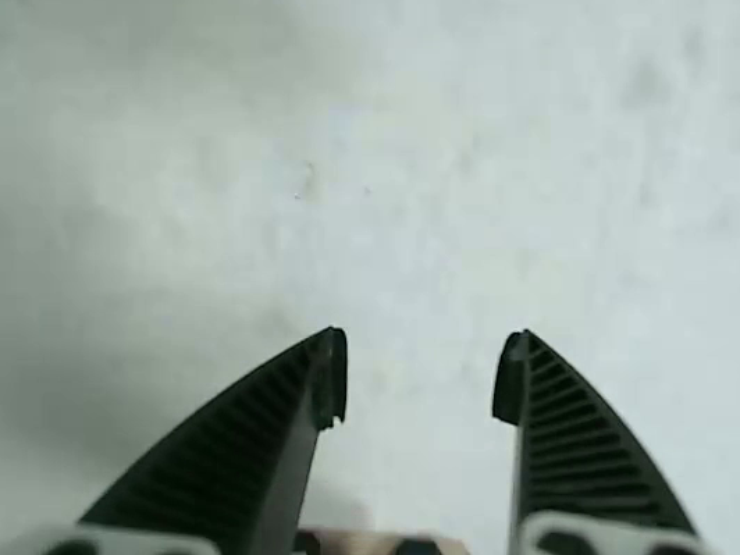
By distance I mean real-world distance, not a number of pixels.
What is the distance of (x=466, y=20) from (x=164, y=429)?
19.7 cm

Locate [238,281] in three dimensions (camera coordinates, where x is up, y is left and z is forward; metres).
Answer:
(-0.001, 0.047, 0.225)

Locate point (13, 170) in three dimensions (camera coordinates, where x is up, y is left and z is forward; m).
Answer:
(0.036, 0.120, 0.212)

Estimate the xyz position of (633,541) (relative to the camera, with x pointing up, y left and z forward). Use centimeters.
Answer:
(-3.1, -3.1, 7.5)

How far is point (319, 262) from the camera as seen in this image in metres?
0.219

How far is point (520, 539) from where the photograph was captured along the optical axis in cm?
7.7

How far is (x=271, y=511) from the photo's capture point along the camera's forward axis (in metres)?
0.091

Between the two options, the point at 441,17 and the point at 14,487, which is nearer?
the point at 441,17

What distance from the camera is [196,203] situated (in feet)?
0.691

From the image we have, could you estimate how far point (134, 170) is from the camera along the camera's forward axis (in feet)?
0.675

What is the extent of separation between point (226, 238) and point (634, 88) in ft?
0.448

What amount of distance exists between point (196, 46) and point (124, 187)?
0.055 meters

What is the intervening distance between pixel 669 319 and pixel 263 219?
0.146m

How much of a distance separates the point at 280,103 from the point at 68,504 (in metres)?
0.212

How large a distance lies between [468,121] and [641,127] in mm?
51

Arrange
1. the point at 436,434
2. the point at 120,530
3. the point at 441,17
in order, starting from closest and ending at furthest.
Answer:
the point at 120,530, the point at 441,17, the point at 436,434

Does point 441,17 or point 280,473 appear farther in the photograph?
point 441,17

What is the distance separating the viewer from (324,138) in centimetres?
19.5

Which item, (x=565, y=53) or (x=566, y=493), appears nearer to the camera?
(x=566, y=493)

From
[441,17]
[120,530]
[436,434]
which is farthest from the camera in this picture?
[436,434]

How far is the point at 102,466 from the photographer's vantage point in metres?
0.277

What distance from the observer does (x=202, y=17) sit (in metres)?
0.179

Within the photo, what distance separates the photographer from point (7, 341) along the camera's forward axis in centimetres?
24.5
